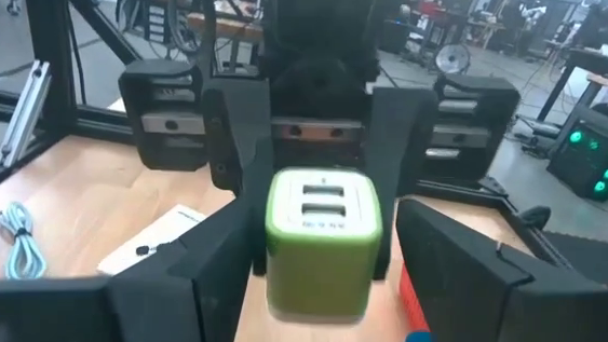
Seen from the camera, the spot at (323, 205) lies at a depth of 3.8 in.
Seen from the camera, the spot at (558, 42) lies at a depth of 163.7 in.
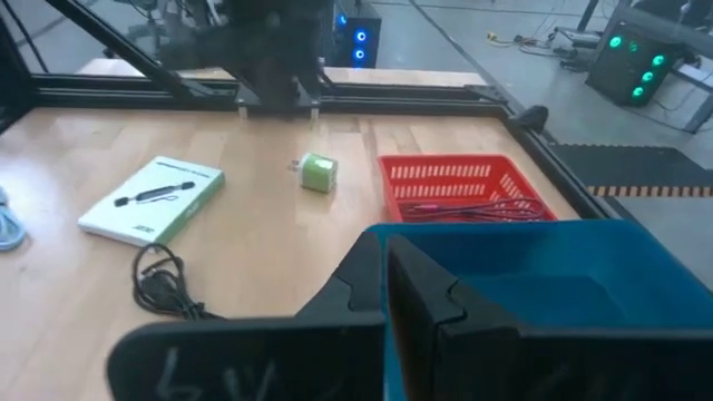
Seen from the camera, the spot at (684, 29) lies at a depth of 99.6 in.
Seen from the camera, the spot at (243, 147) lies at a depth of 19.0 in.
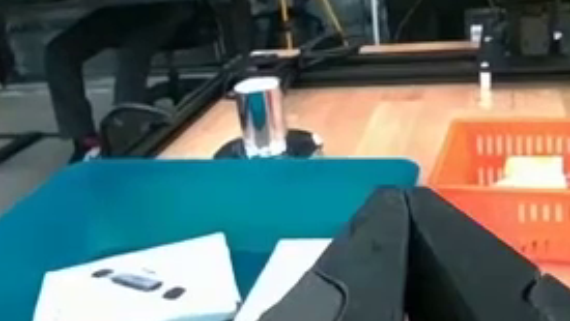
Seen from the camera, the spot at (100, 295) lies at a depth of 16.7 in.
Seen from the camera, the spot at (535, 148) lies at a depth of 18.9 in.
